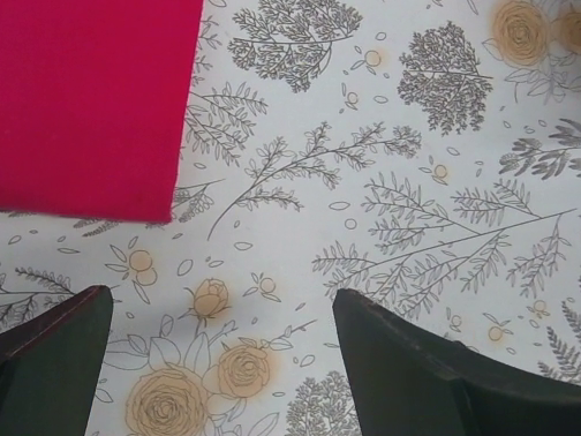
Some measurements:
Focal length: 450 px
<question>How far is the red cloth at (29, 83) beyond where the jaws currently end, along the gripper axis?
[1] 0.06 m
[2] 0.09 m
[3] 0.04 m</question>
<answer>2</answer>
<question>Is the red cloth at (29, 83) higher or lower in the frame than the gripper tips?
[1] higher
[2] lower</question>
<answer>1</answer>
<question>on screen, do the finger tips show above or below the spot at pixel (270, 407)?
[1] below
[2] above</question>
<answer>2</answer>
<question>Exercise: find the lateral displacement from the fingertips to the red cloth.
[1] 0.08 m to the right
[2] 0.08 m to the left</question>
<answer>2</answer>
